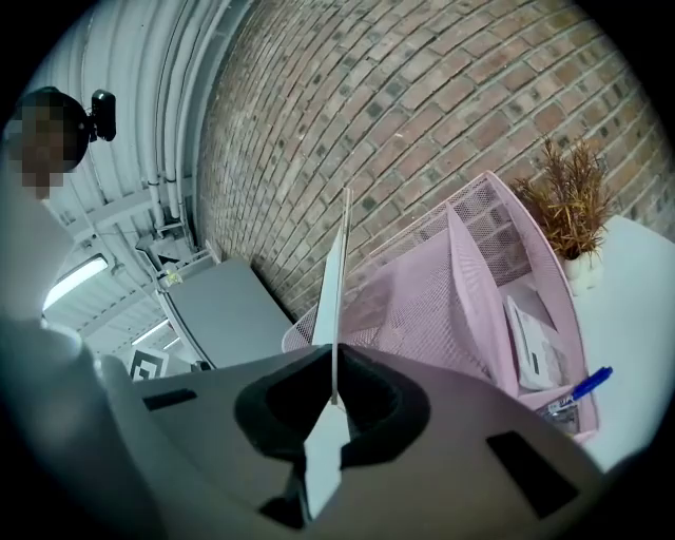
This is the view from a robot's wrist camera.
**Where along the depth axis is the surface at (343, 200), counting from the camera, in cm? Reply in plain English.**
From where the picture was taken, the surface at (343, 200) is about 48 cm away.

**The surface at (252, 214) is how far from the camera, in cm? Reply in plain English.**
Seen from the camera, the surface at (252, 214) lies at a depth of 77 cm.

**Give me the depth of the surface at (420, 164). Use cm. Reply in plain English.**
In this image, the depth of the surface at (420, 164) is roughly 32 cm.

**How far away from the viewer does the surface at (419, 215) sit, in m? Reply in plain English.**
From where the picture was taken, the surface at (419, 215) is about 0.38 m away.

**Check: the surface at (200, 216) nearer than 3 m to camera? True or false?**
true

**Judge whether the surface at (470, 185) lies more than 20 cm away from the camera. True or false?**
true

